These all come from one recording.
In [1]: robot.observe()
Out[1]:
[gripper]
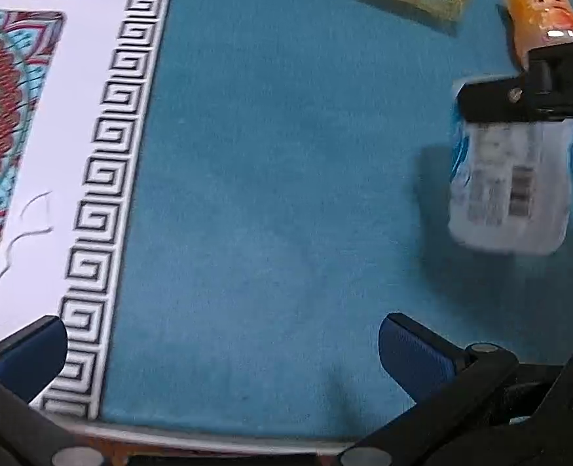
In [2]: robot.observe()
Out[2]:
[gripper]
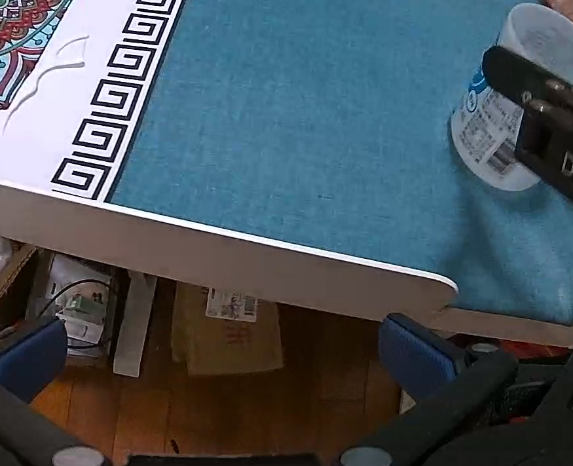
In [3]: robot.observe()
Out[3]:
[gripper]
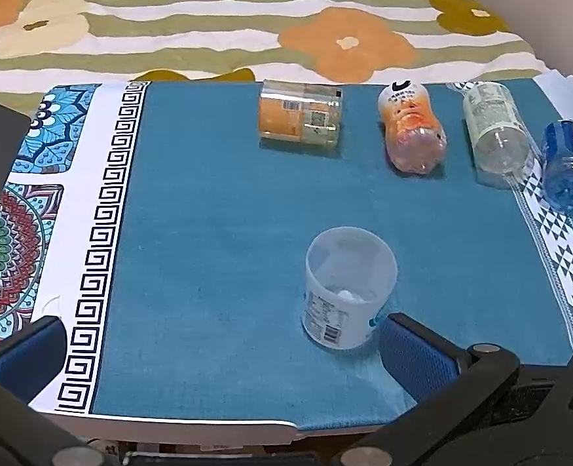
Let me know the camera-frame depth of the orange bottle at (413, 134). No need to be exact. Around 448mm.
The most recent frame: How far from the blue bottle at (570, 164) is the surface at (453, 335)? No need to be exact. Around 222mm.
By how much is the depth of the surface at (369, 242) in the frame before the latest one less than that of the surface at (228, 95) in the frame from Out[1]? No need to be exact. 62mm.
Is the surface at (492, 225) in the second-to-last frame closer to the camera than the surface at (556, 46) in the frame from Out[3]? Yes.
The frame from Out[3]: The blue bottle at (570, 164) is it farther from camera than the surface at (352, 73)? No.
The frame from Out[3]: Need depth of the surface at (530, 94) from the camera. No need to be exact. Around 607mm.
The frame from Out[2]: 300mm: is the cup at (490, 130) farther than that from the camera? No.
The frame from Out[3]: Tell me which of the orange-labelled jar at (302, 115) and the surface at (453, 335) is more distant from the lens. The orange-labelled jar at (302, 115).
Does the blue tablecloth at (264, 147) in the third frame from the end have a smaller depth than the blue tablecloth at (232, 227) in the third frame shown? Yes.
